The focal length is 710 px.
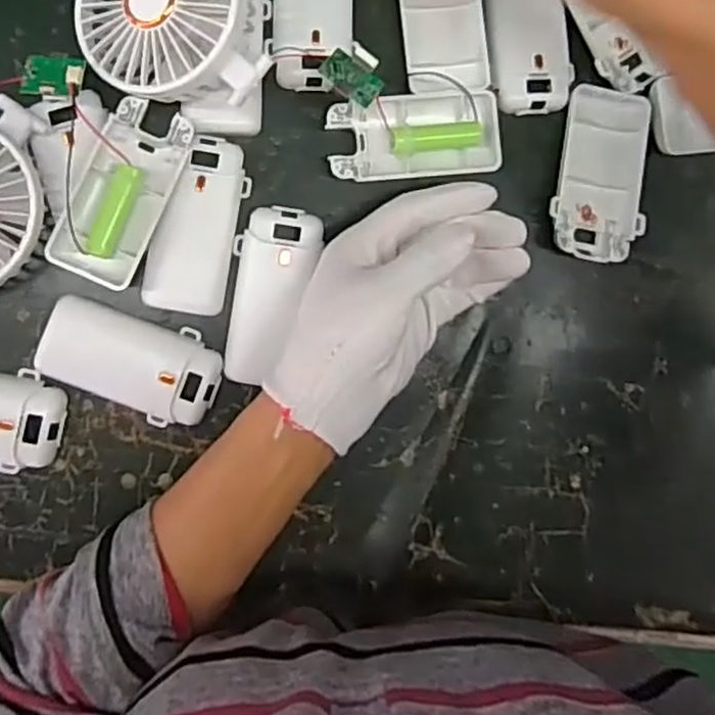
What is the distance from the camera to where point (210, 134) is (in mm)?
357

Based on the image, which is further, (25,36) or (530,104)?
(530,104)

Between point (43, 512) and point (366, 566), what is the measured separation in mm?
172

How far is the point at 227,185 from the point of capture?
36.2cm

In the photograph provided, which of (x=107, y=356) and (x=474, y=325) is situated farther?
(x=474, y=325)

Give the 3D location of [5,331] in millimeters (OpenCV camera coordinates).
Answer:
(-186, -14, 358)

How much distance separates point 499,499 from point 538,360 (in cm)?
7.9

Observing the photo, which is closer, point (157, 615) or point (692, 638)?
point (157, 615)

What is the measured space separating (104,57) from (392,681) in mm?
293

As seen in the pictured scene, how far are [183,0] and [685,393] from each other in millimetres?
349

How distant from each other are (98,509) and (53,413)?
5.8 centimetres

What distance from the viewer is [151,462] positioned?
385 mm

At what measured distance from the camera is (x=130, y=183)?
1.095 feet

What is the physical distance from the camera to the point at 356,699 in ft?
0.954

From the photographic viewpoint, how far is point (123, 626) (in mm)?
331

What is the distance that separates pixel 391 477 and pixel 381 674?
0.120m

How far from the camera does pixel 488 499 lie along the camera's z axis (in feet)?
1.393

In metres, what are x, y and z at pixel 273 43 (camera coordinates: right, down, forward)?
(-0.046, -0.173, 0.362)

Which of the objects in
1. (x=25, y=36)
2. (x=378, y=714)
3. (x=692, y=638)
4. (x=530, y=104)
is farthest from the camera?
(x=692, y=638)

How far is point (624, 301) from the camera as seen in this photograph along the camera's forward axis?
42.9cm

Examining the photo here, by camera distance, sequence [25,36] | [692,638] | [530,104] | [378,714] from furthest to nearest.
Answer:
[692,638], [530,104], [25,36], [378,714]

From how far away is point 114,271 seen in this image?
34.3 centimetres

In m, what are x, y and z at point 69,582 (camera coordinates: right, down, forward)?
(-0.136, 0.102, 0.344)
